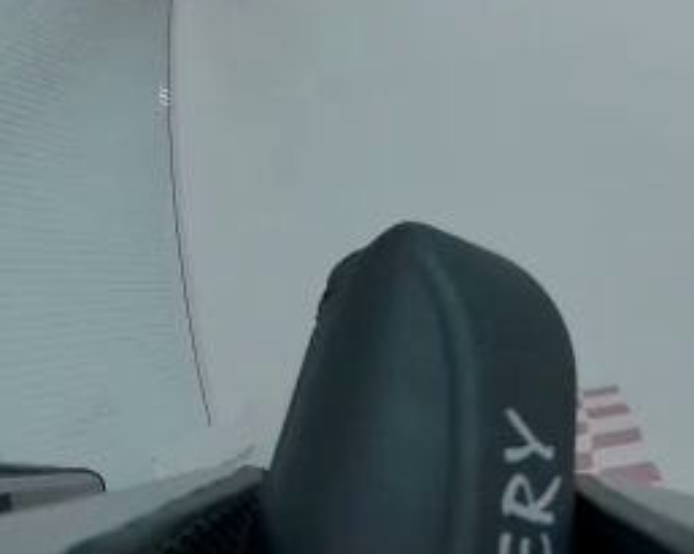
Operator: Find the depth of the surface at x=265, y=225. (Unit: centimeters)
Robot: Somewhere near 130.6 centimeters.
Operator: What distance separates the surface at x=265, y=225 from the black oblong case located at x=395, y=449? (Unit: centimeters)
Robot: They're about 127.1 centimeters apart.
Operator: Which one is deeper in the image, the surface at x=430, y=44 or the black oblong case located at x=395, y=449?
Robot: My answer is the surface at x=430, y=44.
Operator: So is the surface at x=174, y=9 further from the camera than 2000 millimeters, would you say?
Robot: no
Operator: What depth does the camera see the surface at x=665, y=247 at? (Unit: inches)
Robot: The camera is 31.4 inches from the surface at x=665, y=247.
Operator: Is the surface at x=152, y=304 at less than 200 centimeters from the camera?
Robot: yes
